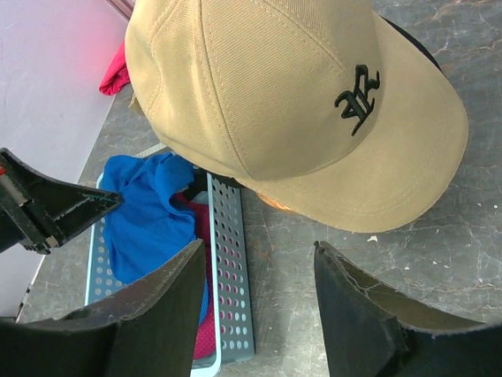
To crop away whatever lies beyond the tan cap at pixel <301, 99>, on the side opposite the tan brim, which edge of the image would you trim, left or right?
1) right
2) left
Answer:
2)
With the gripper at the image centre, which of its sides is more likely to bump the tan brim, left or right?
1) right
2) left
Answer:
1)
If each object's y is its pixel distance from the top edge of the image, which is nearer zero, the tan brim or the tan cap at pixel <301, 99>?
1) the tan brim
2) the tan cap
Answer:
2)
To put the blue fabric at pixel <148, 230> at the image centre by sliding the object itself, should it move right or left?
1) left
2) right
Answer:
2)
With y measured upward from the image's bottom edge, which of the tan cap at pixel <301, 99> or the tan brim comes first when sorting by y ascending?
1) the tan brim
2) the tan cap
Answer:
1)
